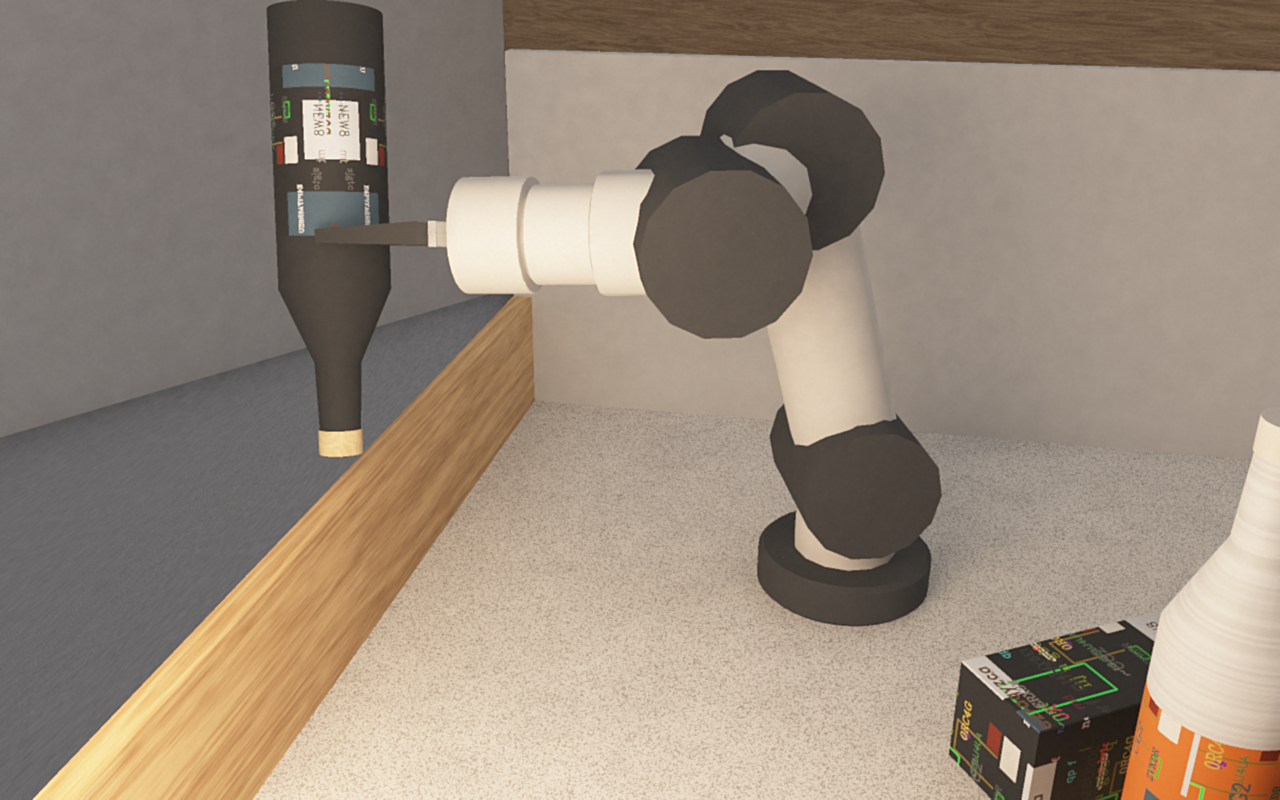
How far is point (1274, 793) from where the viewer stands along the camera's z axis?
55.3 centimetres

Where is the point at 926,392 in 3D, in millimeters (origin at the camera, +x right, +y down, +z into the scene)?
(299, -8, 1217)

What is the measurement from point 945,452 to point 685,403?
0.280 meters

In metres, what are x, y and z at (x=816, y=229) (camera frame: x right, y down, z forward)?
(0.118, -0.114, 0.780)

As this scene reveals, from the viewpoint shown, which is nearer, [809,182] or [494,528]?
[809,182]

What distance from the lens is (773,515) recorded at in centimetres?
106.4

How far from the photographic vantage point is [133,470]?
10.393ft

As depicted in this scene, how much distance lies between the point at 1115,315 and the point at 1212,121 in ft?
0.651

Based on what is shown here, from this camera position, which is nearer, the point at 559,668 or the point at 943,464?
the point at 559,668

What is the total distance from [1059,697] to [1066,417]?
21.95 inches

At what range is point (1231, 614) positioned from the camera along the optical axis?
0.536m

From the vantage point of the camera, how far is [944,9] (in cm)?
316.9

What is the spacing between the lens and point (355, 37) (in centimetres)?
76.2

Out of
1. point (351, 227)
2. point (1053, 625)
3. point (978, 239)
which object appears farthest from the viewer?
point (978, 239)

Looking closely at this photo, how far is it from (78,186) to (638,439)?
2738 millimetres

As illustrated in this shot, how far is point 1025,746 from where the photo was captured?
0.683 m

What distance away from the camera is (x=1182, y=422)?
1.178m
